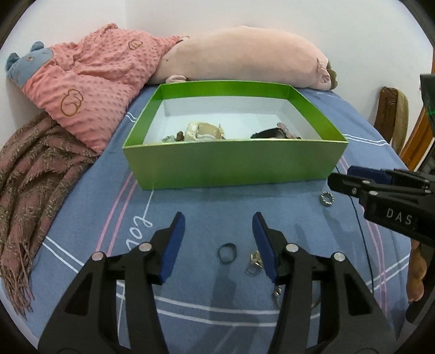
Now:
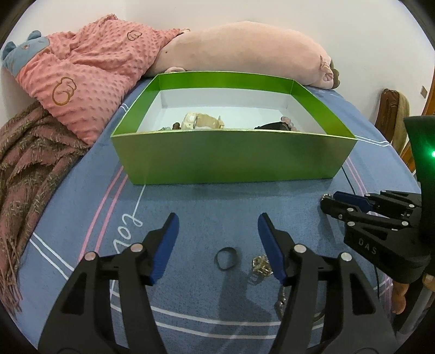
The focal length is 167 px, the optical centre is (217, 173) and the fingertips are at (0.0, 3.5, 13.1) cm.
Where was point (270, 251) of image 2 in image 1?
[262, 250]
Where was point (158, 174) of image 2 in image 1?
[165, 180]
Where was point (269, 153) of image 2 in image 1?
[265, 159]
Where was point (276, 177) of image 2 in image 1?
[273, 179]
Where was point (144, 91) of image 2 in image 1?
[149, 102]
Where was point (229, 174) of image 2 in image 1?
[230, 178]
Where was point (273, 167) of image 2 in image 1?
[269, 171]
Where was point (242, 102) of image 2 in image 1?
[241, 109]
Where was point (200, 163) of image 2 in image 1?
[203, 169]
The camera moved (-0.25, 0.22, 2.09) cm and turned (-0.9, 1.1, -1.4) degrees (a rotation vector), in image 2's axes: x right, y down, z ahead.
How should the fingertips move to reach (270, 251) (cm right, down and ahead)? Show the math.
Same point in image 1: (262, 250)
Lens distortion: too large to triangulate
Estimated depth ~ 8.7 cm
Right of the camera ~ 3.1 cm
Down from the camera ~ 4.6 cm
From the fingertips = (right, down, depth) - fingertips = (3.1, 4.6, 8.7) - (0.0, 3.5, 13.1) = (3.1, 1.1, -4.4) cm
Would the fingertips close on that exact spot? maybe
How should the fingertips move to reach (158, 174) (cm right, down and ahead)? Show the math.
Same point in image 1: (165, 180)
Lens distortion: small
Without the rotation = (165, 180) rotated by (0.9, -1.1, 1.4) degrees = (161, 176)
Disparity in x = 161 - 158 = 3 px, too small to triangulate
Estimated depth ~ 17.1 cm
Right of the camera ~ -6.3 cm
Down from the camera ~ 0.1 cm
From the fingertips = (right, down, depth) - fingertips = (-6.3, 0.1, 17.1) - (0.0, 3.5, 13.1) = (-6.3, -3.4, 4.0) cm
Would the fingertips close on that exact spot? no
